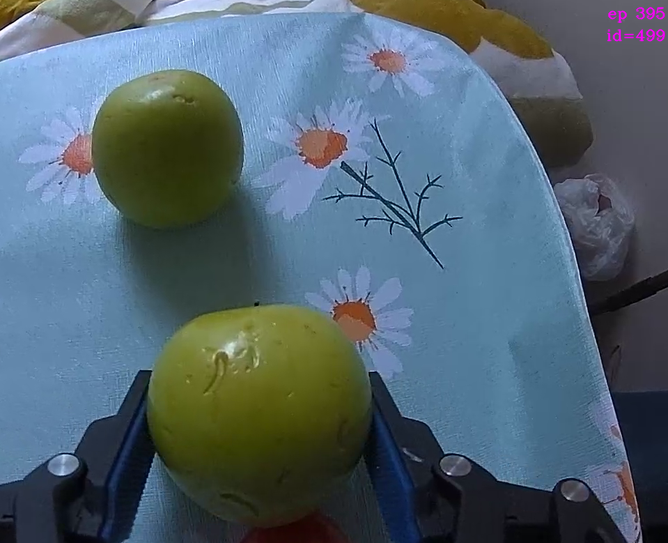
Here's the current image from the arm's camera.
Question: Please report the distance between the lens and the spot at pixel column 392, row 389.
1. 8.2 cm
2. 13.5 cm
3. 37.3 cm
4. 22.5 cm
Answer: 2

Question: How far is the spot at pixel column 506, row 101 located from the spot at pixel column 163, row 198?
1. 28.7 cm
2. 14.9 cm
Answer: 2

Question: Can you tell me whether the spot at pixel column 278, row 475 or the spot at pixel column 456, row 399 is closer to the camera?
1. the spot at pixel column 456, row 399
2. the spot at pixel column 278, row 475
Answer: 2

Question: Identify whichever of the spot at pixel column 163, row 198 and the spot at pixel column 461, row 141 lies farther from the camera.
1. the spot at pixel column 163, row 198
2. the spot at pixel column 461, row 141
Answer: 2

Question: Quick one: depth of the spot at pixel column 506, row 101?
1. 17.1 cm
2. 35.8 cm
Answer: 1

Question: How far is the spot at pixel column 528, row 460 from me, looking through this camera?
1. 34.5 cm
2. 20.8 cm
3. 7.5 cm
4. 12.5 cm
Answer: 4

